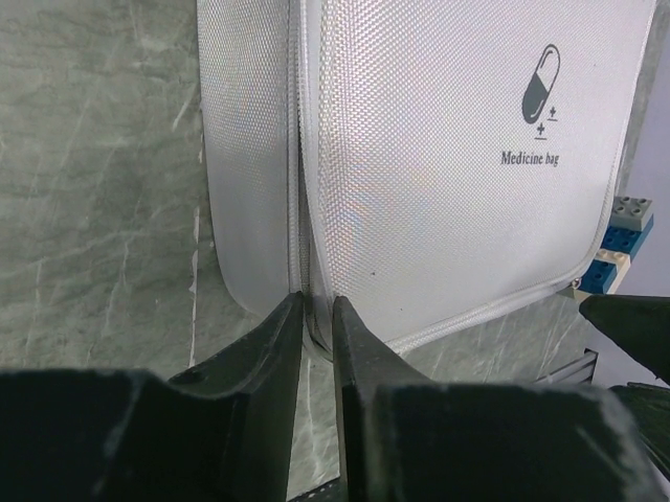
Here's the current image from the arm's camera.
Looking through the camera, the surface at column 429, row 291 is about 18.2 cm away.
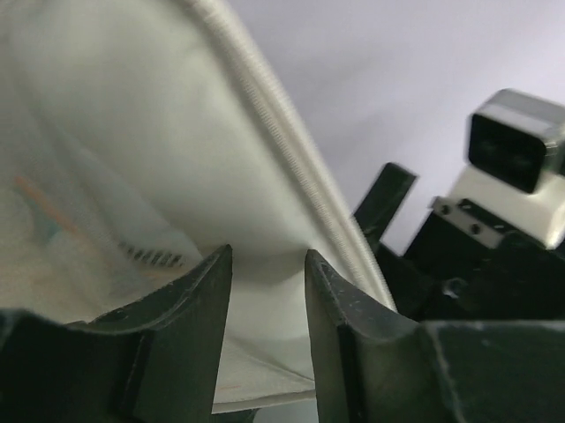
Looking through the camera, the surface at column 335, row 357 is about 6.5 cm away.
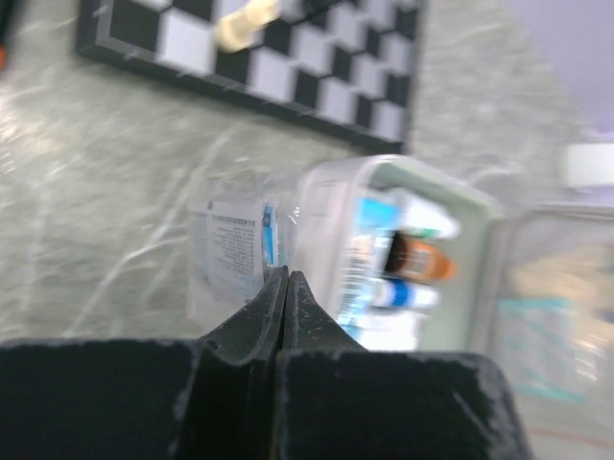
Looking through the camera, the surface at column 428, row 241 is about 41.6 cm away.
